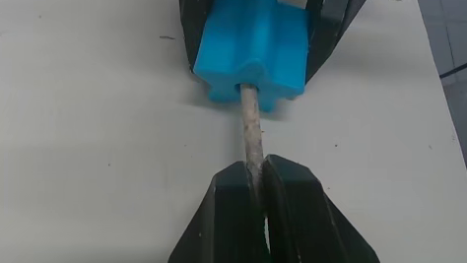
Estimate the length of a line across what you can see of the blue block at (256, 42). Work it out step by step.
True size: about 3.4 cm
Edge pixels: (203, 32), (307, 52)
Apparent size = sqrt((307 - 203)^2 + (52 - 32)^2) = 106 px
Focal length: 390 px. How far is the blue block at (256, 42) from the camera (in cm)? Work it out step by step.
Depth = focal length * true size / apparent size = 390 * 3.4 / 106 = 12.5 cm
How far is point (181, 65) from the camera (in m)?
0.138
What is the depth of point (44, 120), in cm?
12.5
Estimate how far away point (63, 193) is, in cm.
11.5
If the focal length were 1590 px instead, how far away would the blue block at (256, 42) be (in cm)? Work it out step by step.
Depth = focal length * true size / apparent size = 1590 * 3.4 / 106 = 51.0 cm
